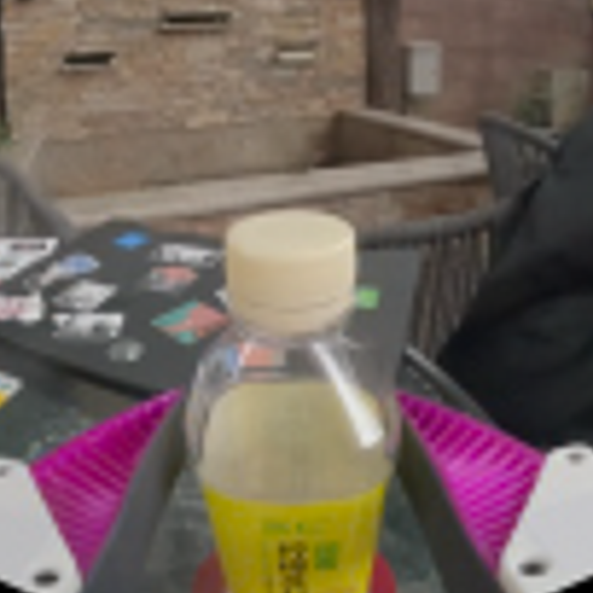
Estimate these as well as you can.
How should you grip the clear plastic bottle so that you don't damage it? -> Close your fingers evenly around its sides with gentle pressure and keep it upright, so the thin plastic isn't crushed.
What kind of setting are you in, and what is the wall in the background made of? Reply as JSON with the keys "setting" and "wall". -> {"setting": "outdoor patio", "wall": "brick or stone"}
Need depth of the spot at (183, 26) from the camera. -> 9.4 feet
What's the 3D distance the spot at pixel (316, 142) to the spot at pixel (66, 119)? -> 5.8 feet
What's the spatial distance between the spot at pixel (113, 61) and the spot at pixel (154, 84)? -> 1.0 feet
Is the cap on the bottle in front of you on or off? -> On
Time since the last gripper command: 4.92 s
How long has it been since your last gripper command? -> It has been 4.92 s since my last gripper command.
How far is it from the spot at pixel (287, 26) over to the spot at (183, 26)? -> 2.4 feet
